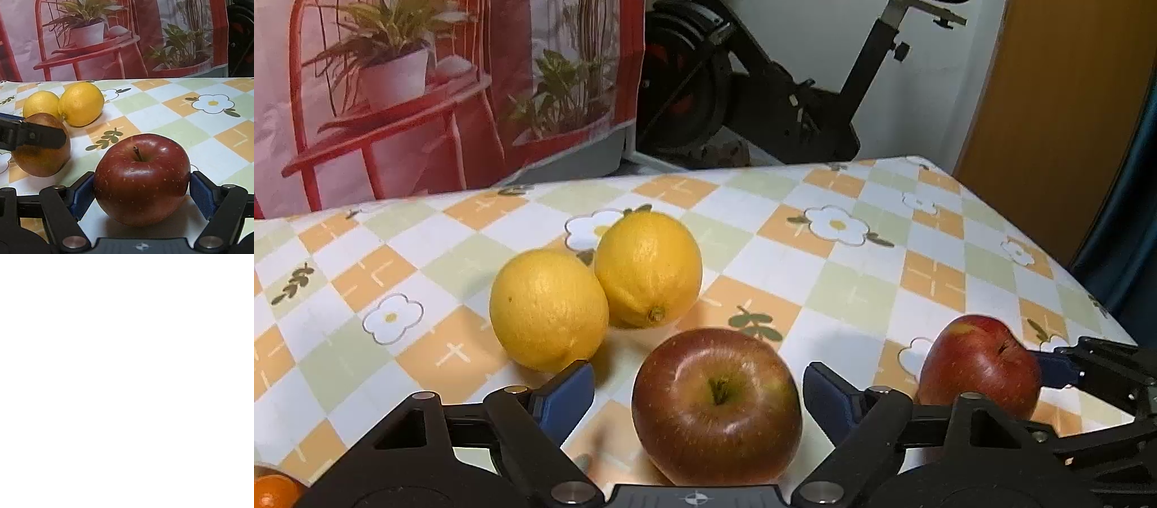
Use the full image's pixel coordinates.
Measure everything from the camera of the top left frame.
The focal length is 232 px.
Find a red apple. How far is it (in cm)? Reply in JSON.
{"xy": [142, 178], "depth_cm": 11.3}
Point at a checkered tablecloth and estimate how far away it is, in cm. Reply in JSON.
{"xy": [252, 131], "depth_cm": 23.3}
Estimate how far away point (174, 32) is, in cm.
103.1
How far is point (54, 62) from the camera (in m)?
0.877
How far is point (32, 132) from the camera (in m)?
0.177
